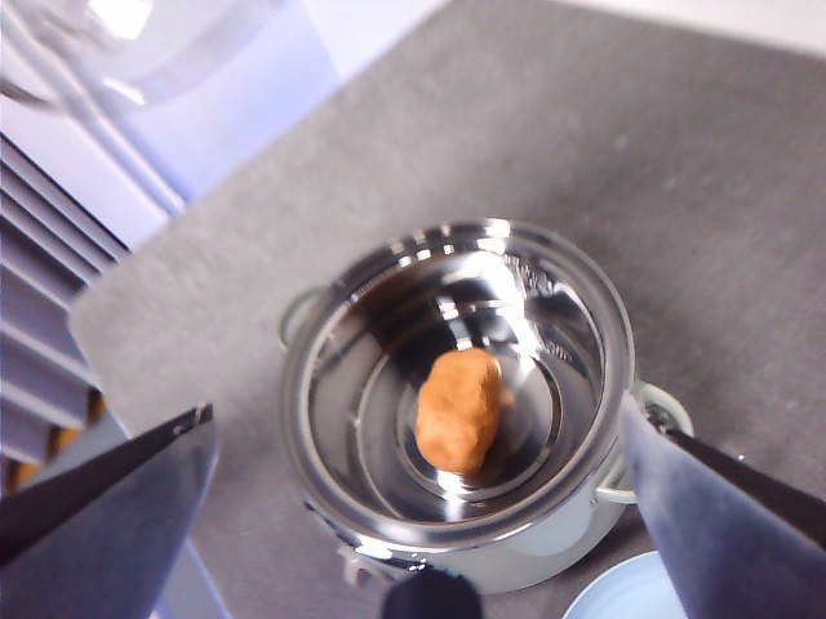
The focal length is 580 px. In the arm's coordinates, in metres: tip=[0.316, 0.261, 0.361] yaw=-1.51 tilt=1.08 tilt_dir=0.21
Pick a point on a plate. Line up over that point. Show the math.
Plate: at (635, 589)
Spot straight below the gripper: below the picture
Offset right in the picture: about 0.062 m
Offset up in the picture: about 0.035 m
Picture right, in the arm's axes = (cos(yaw), sin(yaw)) = (cos(-1.51), sin(-1.51)) = (0.061, -0.998)
Picture up, in the arm's axes = (-sin(yaw), cos(yaw)) = (0.998, 0.061)
Move = offset right * picture right + offset up * picture up = 0.062 * (0.061, -0.998) + 0.035 * (0.998, 0.061) = (0.039, -0.060) m
Goal = tip + move = (0.316, 0.261) + (0.039, -0.060) = (0.355, 0.201) m
Distance to move = sqrt(0.039^2 + (-0.060)^2) = 0.072 m
Lined up before moving (within 0.02 m)? 0.072 >= 0.02, so no
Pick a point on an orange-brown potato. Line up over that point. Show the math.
Orange-brown potato: at (457, 418)
Spot straight below the gripper: below the picture
Offset right in the picture: about -0.034 m
Offset up in the picture: about 0.123 m
Picture right, in the arm's axes = (cos(yaw), sin(yaw)) = (cos(-1.51), sin(-1.51)) = (0.061, -0.998)
Picture up, in the arm's axes = (-sin(yaw), cos(yaw)) = (0.998, 0.061)
Move = offset right * picture right + offset up * picture up = -0.034 * (0.061, -0.998) + 0.123 * (0.998, 0.061) = (0.121, 0.041) m
Goal = tip + move = (0.316, 0.261) + (0.121, 0.041) = (0.437, 0.302) m
Distance to move = sqrt(0.121^2 + 0.041^2) = 0.128 m
Lined up before moving (within 0.02 m)? 0.128 >= 0.02, so no
